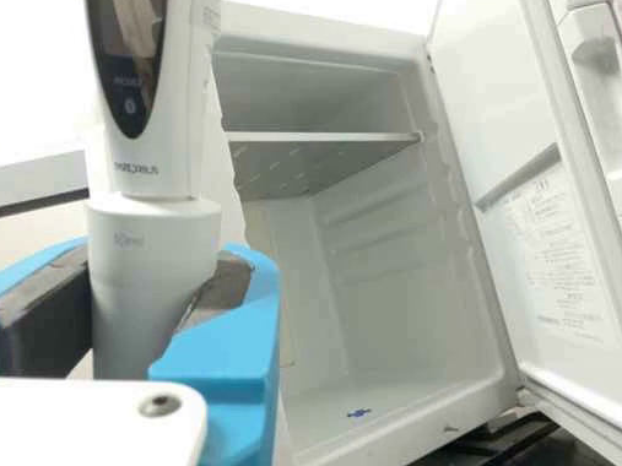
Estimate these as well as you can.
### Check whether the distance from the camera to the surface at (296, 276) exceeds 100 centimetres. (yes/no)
no

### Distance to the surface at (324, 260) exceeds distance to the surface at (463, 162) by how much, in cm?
20.4 centimetres

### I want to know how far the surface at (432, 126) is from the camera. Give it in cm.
58.8 centimetres

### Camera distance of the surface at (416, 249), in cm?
63.2 centimetres

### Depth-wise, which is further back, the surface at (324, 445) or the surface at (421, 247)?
the surface at (421, 247)

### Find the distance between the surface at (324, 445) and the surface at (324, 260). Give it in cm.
34.3 centimetres

